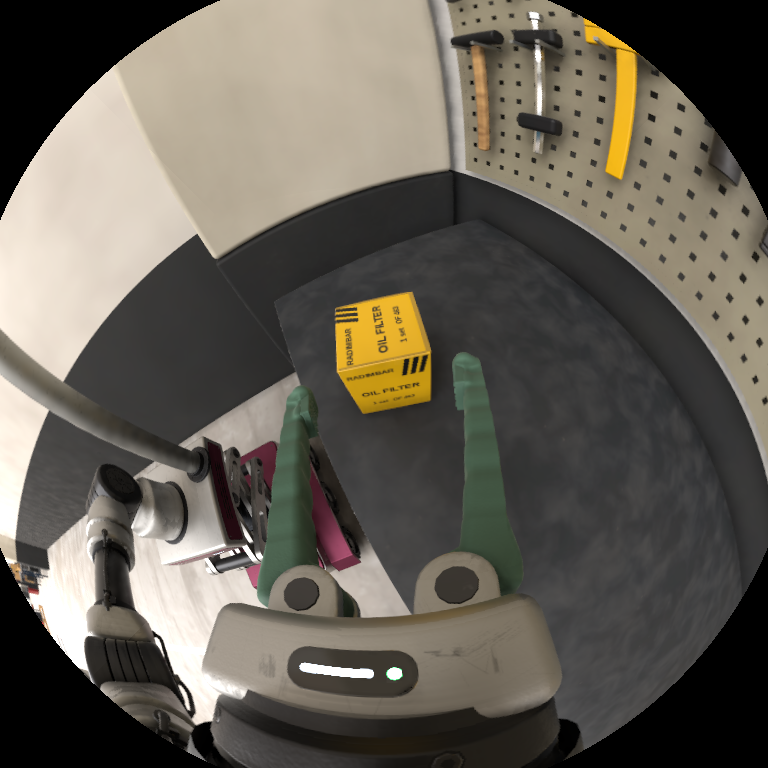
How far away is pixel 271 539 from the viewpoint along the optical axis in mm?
60

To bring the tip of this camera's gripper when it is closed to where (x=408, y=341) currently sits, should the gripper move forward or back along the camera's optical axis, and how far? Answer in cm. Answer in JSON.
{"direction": "forward", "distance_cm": 5.1}

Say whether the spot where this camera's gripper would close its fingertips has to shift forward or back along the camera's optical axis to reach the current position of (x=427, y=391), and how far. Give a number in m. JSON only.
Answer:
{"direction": "forward", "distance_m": 0.105}

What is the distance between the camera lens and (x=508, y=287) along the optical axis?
375 mm

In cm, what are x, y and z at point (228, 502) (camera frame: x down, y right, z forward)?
(27.7, -36.3, 46.4)

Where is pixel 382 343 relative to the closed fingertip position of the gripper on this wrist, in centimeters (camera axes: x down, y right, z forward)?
(-3.7, -0.1, 5.5)

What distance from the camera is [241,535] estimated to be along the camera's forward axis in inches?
17.13

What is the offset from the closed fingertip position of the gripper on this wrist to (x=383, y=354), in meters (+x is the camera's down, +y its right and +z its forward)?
(-0.027, 0.000, 0.049)

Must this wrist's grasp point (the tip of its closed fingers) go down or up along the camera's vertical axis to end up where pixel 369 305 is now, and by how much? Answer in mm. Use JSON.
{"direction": "up", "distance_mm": 83}

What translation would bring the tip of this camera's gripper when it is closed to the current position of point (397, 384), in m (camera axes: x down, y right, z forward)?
(0.000, 0.015, 0.082)

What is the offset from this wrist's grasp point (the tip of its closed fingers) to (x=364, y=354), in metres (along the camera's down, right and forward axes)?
(-0.027, -0.017, 0.052)

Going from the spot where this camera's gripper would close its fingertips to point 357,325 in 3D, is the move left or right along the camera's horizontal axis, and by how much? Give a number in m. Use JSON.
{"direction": "left", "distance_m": 0.026}

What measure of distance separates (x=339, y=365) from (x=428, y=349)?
8.1 centimetres

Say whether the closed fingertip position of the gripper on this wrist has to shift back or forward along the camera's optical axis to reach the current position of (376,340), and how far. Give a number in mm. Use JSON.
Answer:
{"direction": "forward", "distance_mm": 58}

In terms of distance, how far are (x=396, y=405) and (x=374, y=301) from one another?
123 mm

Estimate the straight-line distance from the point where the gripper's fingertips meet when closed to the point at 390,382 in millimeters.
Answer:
77

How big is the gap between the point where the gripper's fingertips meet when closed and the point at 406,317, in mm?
96

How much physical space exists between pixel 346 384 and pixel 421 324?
0.092 m

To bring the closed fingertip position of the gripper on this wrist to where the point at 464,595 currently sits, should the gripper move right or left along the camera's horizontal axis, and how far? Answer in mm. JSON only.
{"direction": "right", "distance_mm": 17}

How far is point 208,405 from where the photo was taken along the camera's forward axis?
1.304 meters
